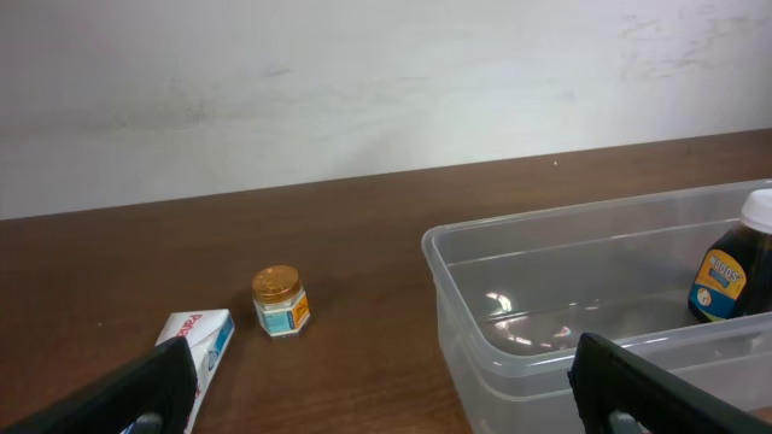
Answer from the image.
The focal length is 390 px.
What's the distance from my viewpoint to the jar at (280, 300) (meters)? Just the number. 0.318
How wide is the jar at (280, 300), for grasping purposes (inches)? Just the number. 1.6
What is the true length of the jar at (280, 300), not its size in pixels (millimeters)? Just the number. 59
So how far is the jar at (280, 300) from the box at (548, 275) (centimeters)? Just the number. 22.0
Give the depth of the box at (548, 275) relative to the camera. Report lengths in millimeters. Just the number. 322
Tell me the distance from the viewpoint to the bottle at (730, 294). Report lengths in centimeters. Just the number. 28.9
